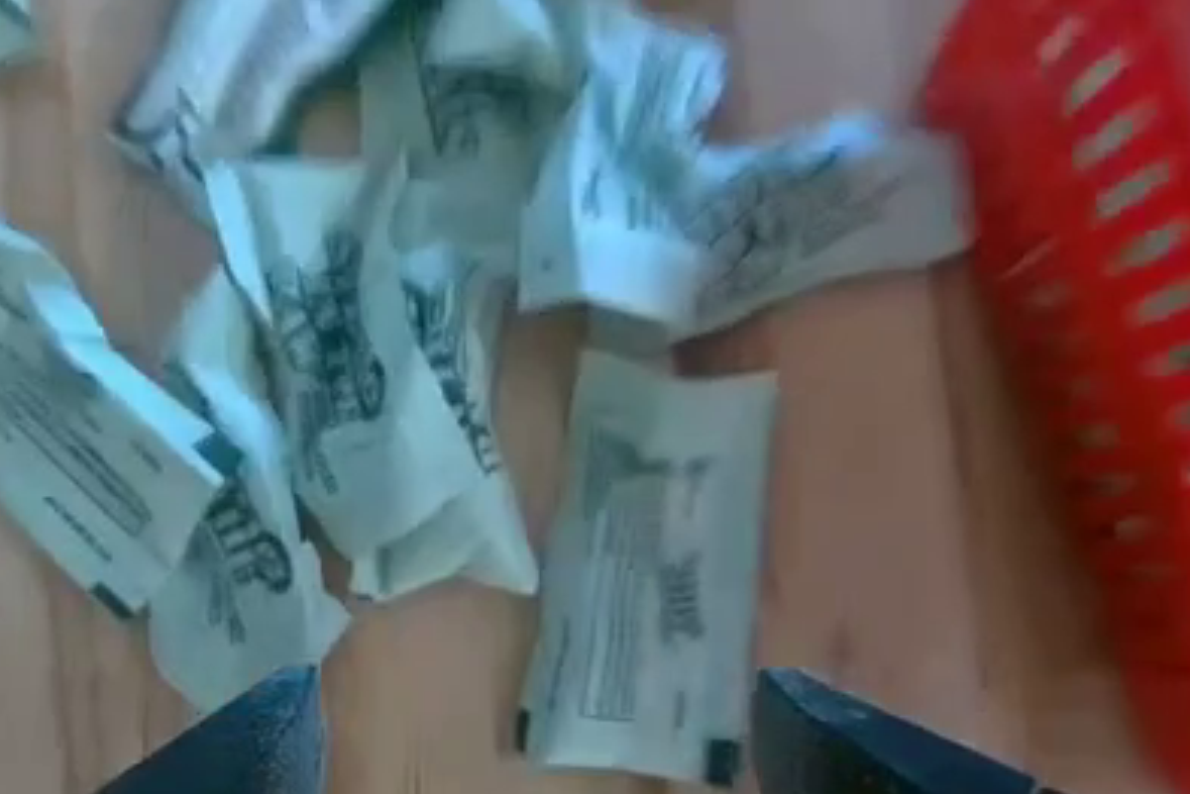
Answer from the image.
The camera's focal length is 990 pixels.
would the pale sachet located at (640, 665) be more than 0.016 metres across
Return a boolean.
true

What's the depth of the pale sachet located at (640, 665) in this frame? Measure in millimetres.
Roughly 146 millimetres from the viewpoint.

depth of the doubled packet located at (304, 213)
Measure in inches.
It's 5.6 inches away.

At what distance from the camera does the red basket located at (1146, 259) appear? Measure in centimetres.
Around 11.9 centimetres.

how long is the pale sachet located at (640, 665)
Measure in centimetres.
5.9 centimetres or so.

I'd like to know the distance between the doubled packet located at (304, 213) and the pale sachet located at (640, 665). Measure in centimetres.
Somewhere around 8.2 centimetres.

